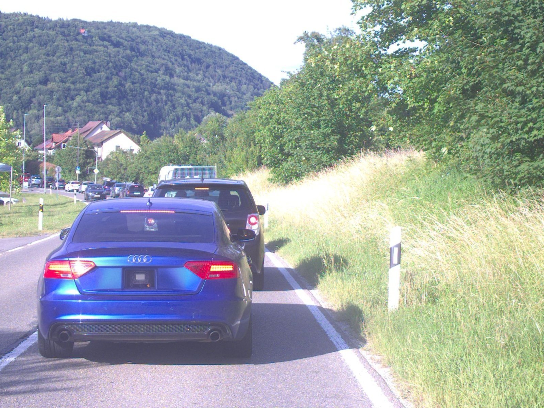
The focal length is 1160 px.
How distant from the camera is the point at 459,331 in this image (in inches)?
422

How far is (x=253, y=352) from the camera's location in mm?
9804

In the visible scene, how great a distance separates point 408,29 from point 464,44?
7.40 metres

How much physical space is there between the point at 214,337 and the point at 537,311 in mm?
3200

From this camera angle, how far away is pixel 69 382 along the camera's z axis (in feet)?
29.4

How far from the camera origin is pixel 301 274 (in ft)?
65.3

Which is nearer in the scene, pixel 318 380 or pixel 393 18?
pixel 318 380

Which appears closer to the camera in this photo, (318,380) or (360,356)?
(318,380)

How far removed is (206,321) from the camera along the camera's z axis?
29.8ft

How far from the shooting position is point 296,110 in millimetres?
68689

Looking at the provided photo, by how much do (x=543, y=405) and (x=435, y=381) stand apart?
1.37 meters

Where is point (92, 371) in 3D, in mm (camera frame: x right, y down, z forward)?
(-1453, 1349, 9458)

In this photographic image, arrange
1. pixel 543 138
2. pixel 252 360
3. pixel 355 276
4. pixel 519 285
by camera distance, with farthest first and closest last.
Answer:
pixel 543 138 > pixel 355 276 > pixel 519 285 > pixel 252 360

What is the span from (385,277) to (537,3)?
23.5 feet

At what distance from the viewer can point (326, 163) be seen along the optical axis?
60.5 metres

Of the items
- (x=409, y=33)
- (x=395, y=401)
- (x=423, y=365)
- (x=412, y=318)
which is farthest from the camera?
(x=409, y=33)

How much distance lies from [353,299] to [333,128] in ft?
153

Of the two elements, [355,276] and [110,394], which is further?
[355,276]

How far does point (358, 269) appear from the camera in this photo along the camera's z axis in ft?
60.5

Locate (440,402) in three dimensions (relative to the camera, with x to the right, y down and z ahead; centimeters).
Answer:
(111, 130, 772)

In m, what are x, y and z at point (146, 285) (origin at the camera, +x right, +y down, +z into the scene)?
(-1.01, 0.65, 9.30)

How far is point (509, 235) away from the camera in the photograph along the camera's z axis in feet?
47.8

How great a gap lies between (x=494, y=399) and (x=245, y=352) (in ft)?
9.62
